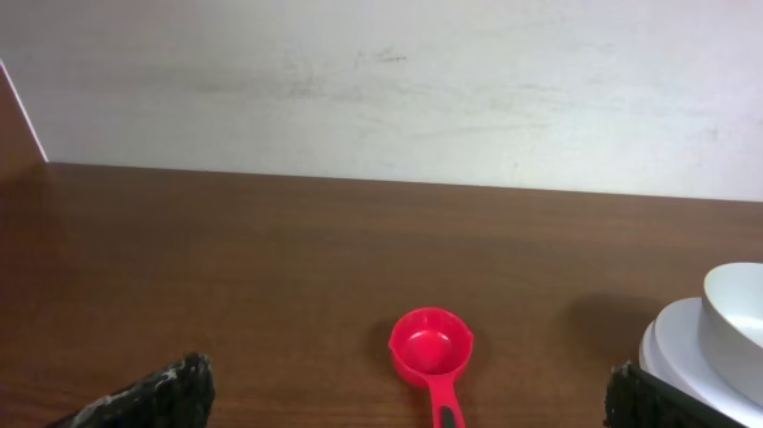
In the pointing direction, the distance still to close between the jaws and the scoop at <432, 338> is 19 cm.
Aligning the TCP with the scoop at <432, 338> requires a shift to the right.
